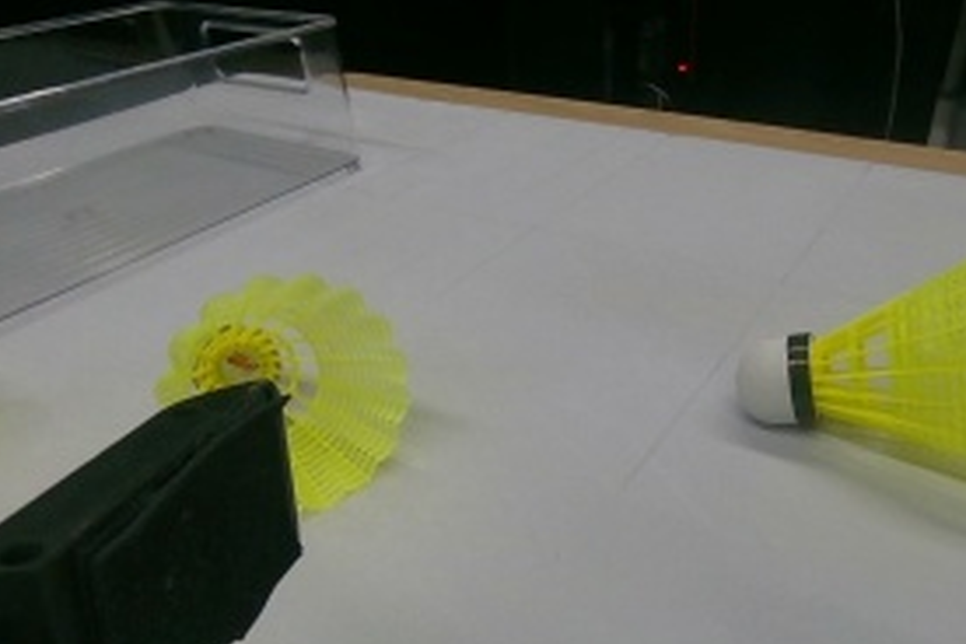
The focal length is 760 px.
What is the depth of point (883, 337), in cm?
22.0
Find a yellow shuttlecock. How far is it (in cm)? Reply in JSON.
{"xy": [288, 330], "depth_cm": 20.9}
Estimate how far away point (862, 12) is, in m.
1.45
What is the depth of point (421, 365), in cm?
26.6
